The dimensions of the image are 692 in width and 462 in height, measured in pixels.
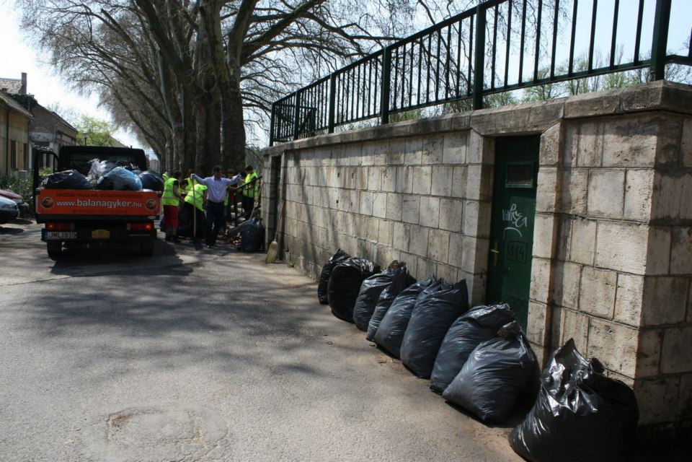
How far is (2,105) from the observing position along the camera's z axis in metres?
28.7

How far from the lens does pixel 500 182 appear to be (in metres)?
4.70

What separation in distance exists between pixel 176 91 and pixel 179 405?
2840cm

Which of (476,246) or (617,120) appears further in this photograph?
(476,246)

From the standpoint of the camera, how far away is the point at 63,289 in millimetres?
7625

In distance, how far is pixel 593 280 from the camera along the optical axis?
3.64 metres

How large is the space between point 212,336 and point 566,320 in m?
3.44

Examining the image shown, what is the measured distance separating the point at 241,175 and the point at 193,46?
458 inches

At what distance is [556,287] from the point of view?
395cm

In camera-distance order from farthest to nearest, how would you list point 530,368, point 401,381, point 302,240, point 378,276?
point 302,240 > point 378,276 > point 401,381 > point 530,368

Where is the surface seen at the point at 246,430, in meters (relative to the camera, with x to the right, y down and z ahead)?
(-0.65, 1.29, 3.63)

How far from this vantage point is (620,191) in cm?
346

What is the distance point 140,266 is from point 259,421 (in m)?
6.75

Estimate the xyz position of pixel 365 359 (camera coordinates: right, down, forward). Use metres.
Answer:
(0.18, 1.18, 5.20)

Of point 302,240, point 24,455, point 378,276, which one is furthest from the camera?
point 302,240

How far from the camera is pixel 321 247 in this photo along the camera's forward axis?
8656 millimetres

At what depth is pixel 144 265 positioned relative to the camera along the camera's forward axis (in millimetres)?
9883

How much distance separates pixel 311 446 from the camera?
11.4 ft

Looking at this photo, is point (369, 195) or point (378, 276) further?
point (369, 195)

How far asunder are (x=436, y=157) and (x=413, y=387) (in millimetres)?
2217

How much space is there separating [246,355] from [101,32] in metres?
28.5

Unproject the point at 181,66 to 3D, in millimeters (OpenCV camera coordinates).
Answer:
(-5425, -5401, 18484)

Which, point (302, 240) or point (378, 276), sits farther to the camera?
point (302, 240)
